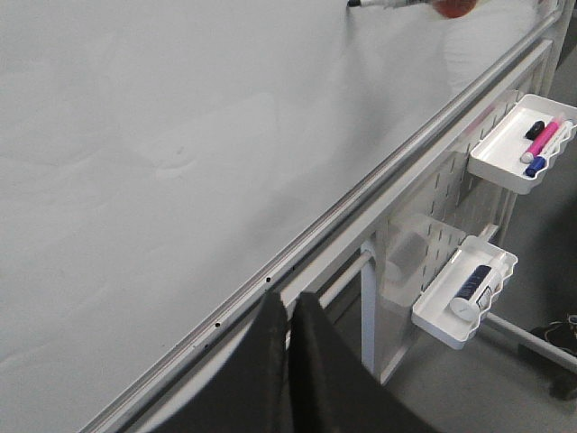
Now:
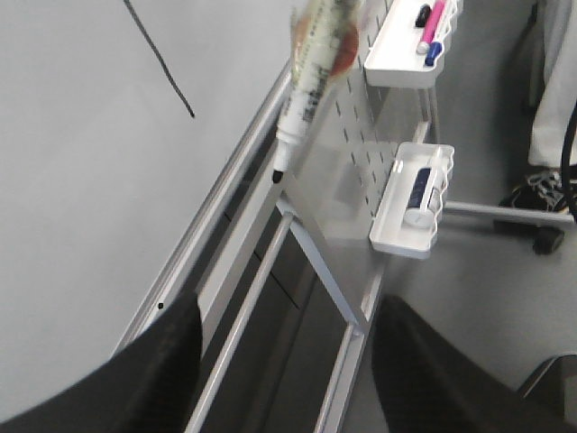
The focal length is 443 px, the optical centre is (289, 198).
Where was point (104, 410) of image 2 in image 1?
on the gripper
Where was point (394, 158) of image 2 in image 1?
[458, 245]
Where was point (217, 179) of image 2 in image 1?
[340, 197]
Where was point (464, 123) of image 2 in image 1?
[522, 242]
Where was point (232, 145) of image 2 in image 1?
[360, 175]
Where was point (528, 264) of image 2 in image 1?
[541, 401]
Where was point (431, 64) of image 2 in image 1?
[531, 175]
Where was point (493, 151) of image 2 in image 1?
[542, 279]
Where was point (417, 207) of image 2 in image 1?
[467, 298]
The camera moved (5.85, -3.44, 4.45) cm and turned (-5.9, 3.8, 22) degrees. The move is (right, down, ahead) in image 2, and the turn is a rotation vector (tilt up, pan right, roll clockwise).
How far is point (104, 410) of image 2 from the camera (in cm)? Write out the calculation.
In image 1: it moves with the camera, so can't triangulate
Depth by eye ≈ 6.4 cm
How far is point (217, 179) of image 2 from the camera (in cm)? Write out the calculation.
In image 1: (340, 197)
Lens distortion: small
Corrected for the turn = (340, 197) rotated by (5.9, -3.8, -22) degrees = (299, 139)
Disparity in x = 299 - 217 = 82 px
Pixels from centre = 299 - 289 = 10 px
Depth = (focal length · move right - pixels from centre · move ahead) / disparity = (443 · 5.85 - 10 · 4.45) / 82 = (2591.55 - 44.5) / 82 = 2547.05 / 82 = 31.1 cm
